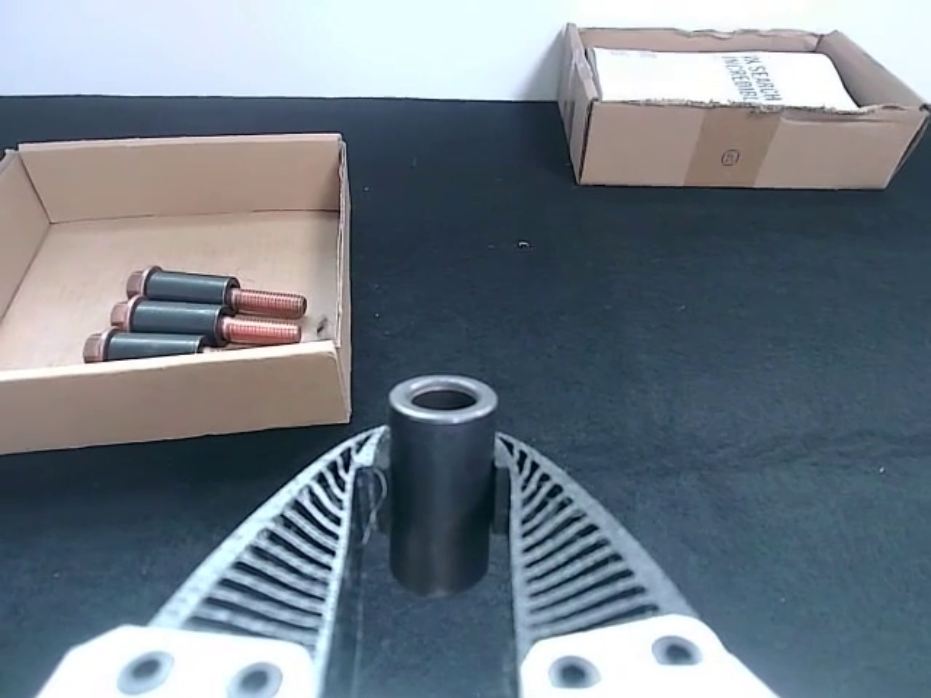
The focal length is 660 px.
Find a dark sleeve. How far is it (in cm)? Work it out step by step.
Pixel: (440, 496)
Endpoints: (448, 375), (448, 595)
Size in pixels = 595 − 375 = 220 px
Actual size ≈ 4.1 cm
Depth = focal length × actual size ÷ size in pixels = 660 × 4.1 ÷ 220 = 12.3 cm
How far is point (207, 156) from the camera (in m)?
0.328
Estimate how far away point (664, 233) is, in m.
0.356
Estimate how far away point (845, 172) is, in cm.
38.9
